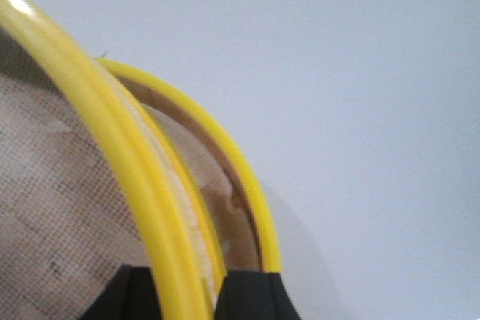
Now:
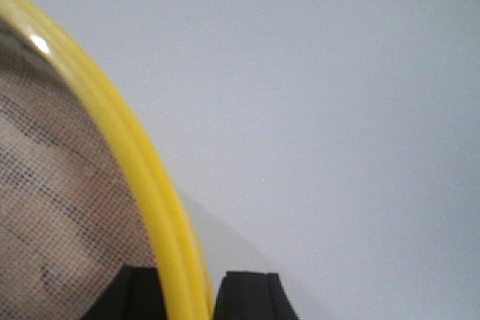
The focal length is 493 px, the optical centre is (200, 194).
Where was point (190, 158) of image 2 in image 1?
[250, 139]
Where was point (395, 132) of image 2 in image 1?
[440, 113]
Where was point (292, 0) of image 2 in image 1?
out of view
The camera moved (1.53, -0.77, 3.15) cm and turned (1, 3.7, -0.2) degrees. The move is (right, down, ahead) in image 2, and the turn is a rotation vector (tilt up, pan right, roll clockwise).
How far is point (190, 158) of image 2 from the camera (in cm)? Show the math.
Same point in image 1: (250, 139)
Lens distortion: small
Corrected for the turn = (250, 139) rotated by (-1, -3.7, 0.2) degrees = (218, 148)
Shift in x = 218 - 190 = 28 px
Pixels from centre = 218 - 200 = 18 px
Depth = (focal length * move right - pixels from centre * move ahead) / shift = (493 * 1.53 - 18 * 3.15) / 28 = (754.29 - 56.7) / 28 = 697.59 / 28 = 24.9 cm
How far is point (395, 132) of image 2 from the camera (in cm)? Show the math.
Same point in image 1: (440, 113)
Lens distortion: small
Corrected for the turn = (440, 113) rotated by (-1, -3.7, 0.2) degrees = (401, 125)
Shift in y = 125 - 132 = -7 px, too small to triangulate
Depth by eye: about 25.2 cm
